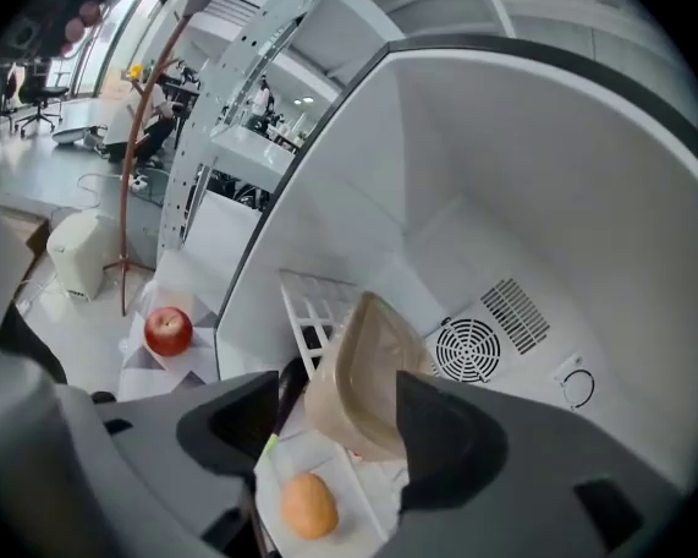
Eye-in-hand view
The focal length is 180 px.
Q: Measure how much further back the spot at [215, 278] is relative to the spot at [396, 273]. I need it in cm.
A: Roughly 11.6 cm
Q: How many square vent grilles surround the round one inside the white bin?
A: None surround it; one slotted vent is beside it.
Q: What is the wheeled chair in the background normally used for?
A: Sitting, usually at a desk.
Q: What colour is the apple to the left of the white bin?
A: The apple is red.
